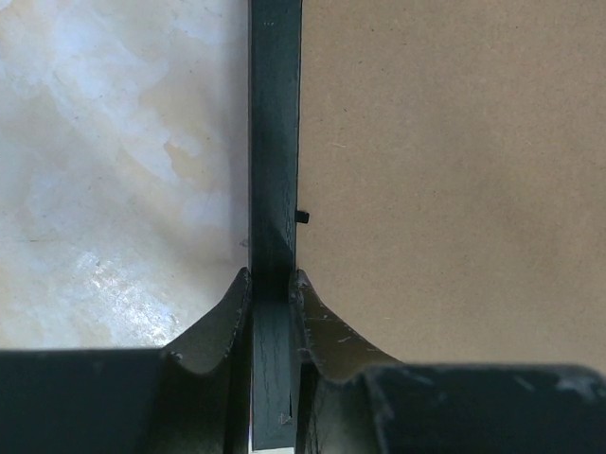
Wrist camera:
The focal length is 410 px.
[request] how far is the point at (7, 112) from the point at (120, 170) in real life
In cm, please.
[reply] 4.0 centimeters.
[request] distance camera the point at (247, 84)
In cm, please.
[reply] 14.0 centimeters.
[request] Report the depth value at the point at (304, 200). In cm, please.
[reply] 15.1 centimeters.
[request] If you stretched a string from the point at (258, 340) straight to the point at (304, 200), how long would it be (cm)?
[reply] 5.6 centimeters.
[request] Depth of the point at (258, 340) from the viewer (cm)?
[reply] 15.5 centimeters.
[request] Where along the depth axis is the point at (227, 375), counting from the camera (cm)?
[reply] 6.3 centimeters.
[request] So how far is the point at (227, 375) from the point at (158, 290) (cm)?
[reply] 10.1 centimeters.
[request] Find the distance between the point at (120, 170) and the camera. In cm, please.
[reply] 13.9 centimeters.
